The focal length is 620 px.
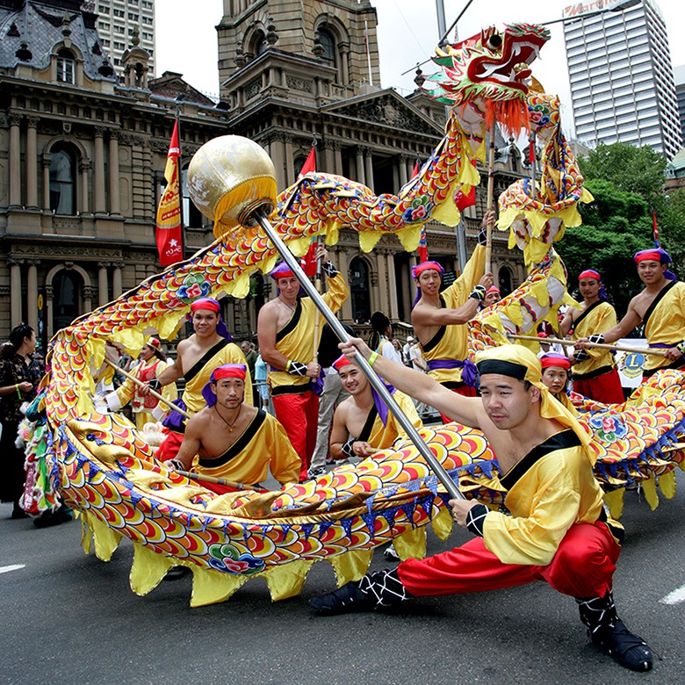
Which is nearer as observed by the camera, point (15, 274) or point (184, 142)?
point (15, 274)

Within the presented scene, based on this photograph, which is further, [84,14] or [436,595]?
[84,14]

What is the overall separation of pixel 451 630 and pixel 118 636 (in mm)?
1686

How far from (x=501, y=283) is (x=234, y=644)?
116 feet

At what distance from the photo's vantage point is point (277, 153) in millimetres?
26719

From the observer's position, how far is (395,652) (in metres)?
2.79

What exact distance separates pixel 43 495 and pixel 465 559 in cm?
409

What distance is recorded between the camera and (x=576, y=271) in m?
31.5

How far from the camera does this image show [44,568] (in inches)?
179

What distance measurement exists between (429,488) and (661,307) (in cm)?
354

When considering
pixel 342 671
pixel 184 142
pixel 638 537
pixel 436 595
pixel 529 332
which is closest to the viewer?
pixel 342 671

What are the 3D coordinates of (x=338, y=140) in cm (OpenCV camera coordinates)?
(-18, -944, 2891)

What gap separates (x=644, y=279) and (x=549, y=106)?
2.02 meters

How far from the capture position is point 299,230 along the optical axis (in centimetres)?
433

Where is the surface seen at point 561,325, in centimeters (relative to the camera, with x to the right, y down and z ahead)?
(255, -20, 722)

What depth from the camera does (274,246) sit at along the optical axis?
408cm

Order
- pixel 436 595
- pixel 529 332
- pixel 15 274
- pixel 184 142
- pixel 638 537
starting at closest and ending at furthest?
pixel 436 595, pixel 638 537, pixel 529 332, pixel 15 274, pixel 184 142

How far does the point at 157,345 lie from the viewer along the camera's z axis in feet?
22.3

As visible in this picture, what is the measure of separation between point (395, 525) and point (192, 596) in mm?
1200

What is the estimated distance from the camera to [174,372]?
5012 millimetres

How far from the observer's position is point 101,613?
3.53 meters

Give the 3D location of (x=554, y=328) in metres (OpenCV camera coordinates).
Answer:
(2.17, -0.15, 6.35)

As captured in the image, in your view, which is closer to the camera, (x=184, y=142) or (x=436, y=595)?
(x=436, y=595)
